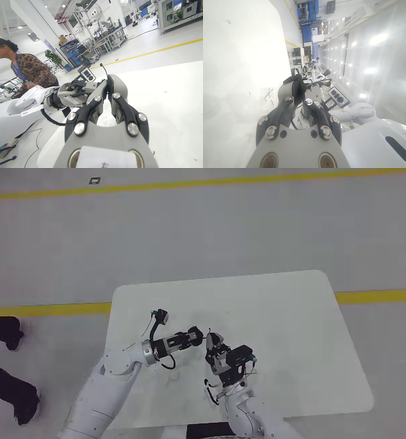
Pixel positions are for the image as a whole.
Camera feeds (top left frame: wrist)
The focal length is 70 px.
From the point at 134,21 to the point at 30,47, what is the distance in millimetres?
7463

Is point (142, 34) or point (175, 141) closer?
point (175, 141)

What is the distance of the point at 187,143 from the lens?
6.56 inches

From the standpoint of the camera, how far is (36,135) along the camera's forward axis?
159.0 cm

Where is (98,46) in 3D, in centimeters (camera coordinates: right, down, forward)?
(-46.5, -164.8, 364.2)

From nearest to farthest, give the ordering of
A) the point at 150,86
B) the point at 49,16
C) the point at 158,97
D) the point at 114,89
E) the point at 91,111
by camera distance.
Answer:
the point at 91,111
the point at 114,89
the point at 158,97
the point at 150,86
the point at 49,16

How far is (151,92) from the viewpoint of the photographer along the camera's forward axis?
0.31 metres

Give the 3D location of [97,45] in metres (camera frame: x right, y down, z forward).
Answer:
(-0.536, -1.713, 3.622)

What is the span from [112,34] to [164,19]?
6.648 ft

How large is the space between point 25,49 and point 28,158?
6.43m

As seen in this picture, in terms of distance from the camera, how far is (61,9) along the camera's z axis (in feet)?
16.70

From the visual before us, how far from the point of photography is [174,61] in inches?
50.82

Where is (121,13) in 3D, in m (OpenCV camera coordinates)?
(0.933, -4.199, 4.557)

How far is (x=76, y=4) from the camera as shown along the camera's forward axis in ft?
9.32

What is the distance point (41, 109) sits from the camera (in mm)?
166

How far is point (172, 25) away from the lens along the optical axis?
2.15 m

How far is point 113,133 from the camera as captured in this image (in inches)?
2.23

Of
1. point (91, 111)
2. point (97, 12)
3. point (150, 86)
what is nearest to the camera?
point (91, 111)

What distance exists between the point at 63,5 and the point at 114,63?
6.08 metres

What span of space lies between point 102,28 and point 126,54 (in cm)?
214.7

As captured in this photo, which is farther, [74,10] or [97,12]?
[97,12]

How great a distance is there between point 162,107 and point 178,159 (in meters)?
0.13

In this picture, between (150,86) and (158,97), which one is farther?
(150,86)
